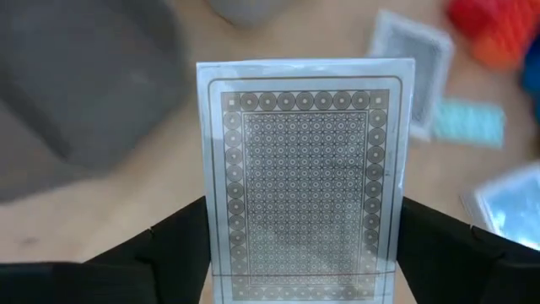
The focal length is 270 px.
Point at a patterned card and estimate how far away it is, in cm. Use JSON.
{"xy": [305, 126], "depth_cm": 8.2}
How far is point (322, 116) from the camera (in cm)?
8.2
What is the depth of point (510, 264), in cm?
5.4
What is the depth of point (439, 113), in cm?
23.4
